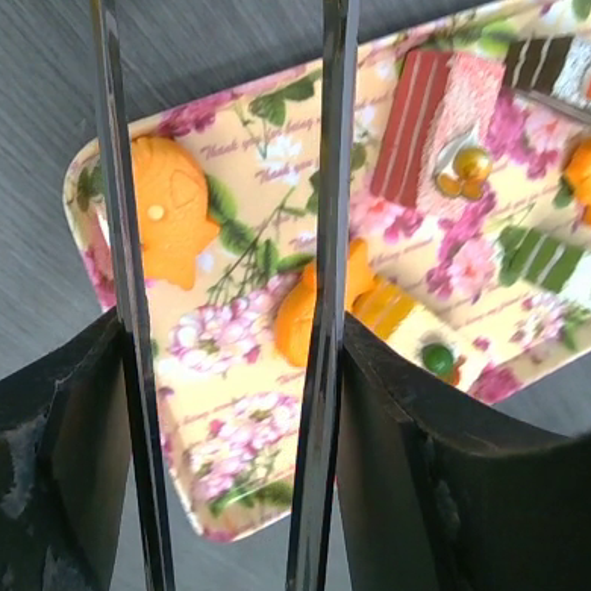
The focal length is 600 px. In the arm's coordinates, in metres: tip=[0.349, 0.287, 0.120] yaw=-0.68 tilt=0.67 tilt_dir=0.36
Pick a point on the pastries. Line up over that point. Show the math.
Pastries: at (162, 209)
Where the gripper would land: (152, 230)
Gap right in the image ≈ 0.002 m
Gap up in the image ≈ 0.008 m
Image right, in the arm's axes = (cos(yaw), sin(yaw)) = (cos(-0.68), sin(-0.68)) = (0.778, -0.629)
Image up, in the arm's axes = (-sin(yaw), cos(yaw)) = (0.629, 0.778)
Move = gap right × image right + gap up × image up = 0.002 × (0.778, -0.629) + 0.008 × (0.629, 0.778) = (0.007, 0.005) m
New position = tip + move = (0.349, 0.287) + (0.007, 0.005) = (0.356, 0.292) m
Distance to move = √(0.007² + 0.005²) = 0.009 m
Lined up before the move (within 0.02 m)? 0.009 < 0.02, so yes
